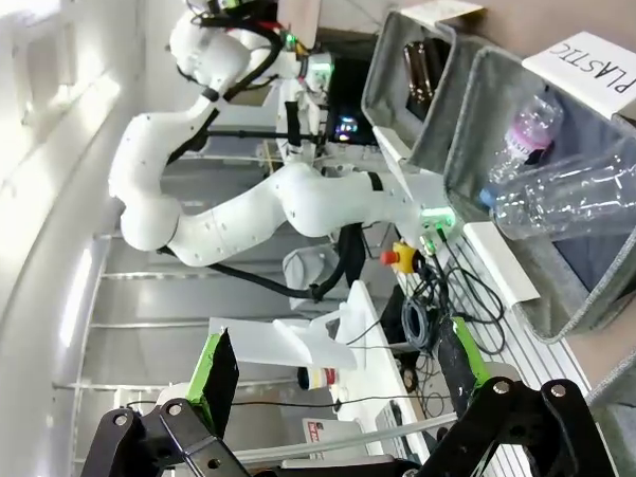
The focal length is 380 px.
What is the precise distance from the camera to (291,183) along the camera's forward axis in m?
0.773

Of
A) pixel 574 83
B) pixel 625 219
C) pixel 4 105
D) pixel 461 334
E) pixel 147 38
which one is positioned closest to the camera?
pixel 461 334

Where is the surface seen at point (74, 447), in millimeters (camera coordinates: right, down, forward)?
(-1668, 1420, 1995)

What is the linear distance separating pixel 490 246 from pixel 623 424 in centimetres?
25.9

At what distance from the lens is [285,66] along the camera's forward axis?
167.7 centimetres

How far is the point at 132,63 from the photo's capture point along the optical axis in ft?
13.503

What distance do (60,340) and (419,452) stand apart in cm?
270.9

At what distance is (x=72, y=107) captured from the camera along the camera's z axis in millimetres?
2588

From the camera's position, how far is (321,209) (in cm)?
75.1

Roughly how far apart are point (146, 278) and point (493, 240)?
3.202 metres

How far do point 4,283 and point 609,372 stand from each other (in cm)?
255.4

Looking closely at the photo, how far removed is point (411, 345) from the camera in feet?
3.290

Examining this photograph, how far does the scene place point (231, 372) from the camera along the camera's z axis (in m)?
0.147

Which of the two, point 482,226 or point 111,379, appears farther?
point 111,379

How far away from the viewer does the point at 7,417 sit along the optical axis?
155.3 centimetres

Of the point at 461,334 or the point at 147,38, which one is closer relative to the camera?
the point at 461,334

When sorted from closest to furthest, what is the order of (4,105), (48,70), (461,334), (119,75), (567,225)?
1. (461,334)
2. (567,225)
3. (4,105)
4. (48,70)
5. (119,75)

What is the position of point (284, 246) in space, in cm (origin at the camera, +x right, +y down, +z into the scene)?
(-33.1, 8.2, 377.8)

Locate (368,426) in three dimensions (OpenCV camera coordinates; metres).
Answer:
(0.152, 0.564, 1.062)

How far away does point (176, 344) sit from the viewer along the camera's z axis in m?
2.755

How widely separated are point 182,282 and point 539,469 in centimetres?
337.8

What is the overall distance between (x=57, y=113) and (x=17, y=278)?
126.7cm
